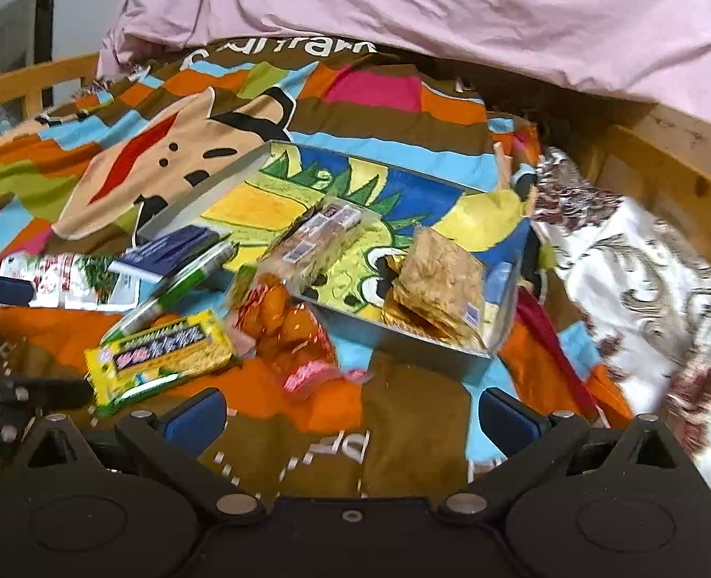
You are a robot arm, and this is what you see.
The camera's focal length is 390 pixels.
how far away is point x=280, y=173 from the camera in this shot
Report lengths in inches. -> Around 19.6 in.
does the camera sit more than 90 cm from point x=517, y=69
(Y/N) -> N.
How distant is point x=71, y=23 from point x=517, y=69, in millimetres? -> Estimated: 1486 mm.
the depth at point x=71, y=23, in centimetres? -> 88.5 cm from the camera.
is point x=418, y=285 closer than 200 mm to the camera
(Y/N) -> N.
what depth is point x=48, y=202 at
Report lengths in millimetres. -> Roughly 369 mm.
